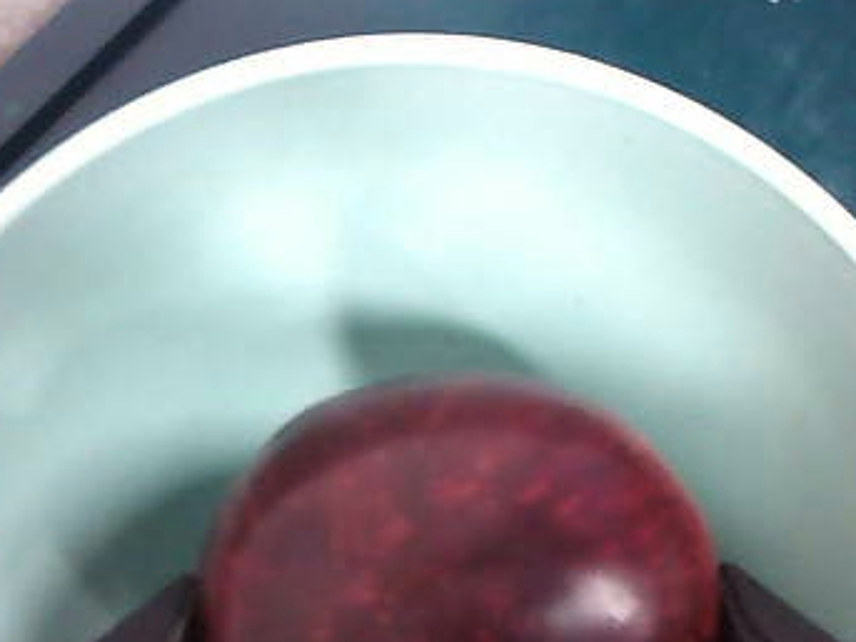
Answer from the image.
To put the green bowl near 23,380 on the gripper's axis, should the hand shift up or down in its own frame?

To aim directly at the green bowl near 23,380, the end effector must shift, in its own frame, up.

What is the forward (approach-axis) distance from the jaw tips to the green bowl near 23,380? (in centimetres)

Counting only the direction the gripper points, the green bowl near 23,380 is ahead of the jaw tips by 1.3 cm.

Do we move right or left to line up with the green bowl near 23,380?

Relative to my fingers, the green bowl near 23,380 is on my left.

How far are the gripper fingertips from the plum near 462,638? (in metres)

The plum near 462,638 lies roughly 0.023 m from the fingertips.

